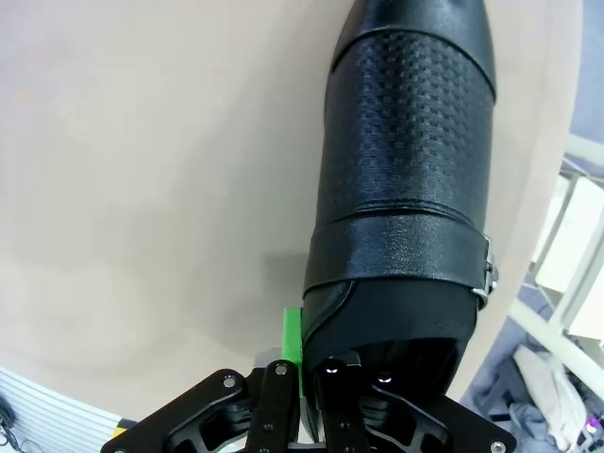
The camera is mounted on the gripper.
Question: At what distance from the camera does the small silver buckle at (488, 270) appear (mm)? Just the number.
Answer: 116

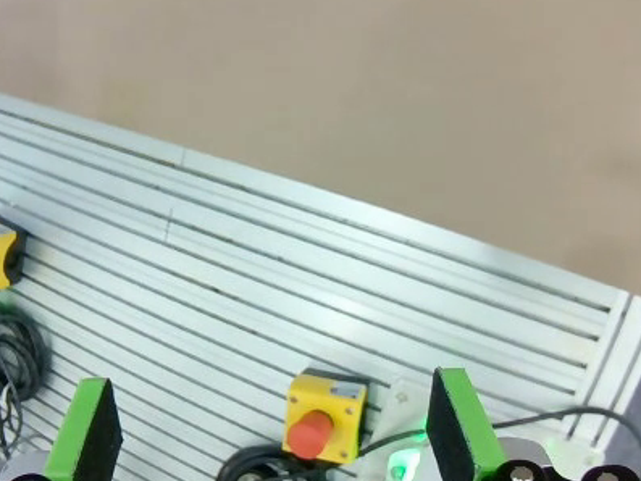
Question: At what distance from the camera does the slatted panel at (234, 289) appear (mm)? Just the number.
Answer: 639

